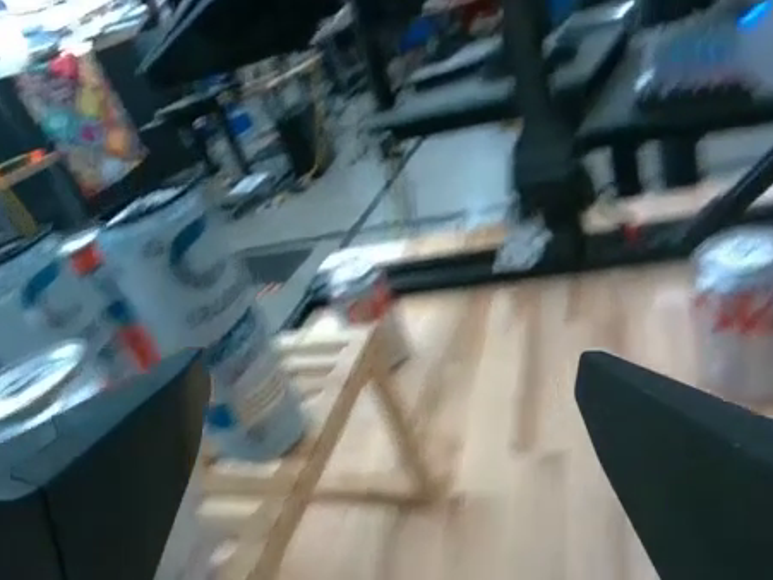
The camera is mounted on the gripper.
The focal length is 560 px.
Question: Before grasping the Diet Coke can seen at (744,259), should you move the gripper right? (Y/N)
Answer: Y

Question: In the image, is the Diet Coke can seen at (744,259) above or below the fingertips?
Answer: above

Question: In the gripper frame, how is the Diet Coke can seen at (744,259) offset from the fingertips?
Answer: right by 0.273 m, down by 0.067 m, forward by 0.276 m

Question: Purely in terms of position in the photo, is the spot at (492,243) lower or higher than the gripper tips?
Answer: higher

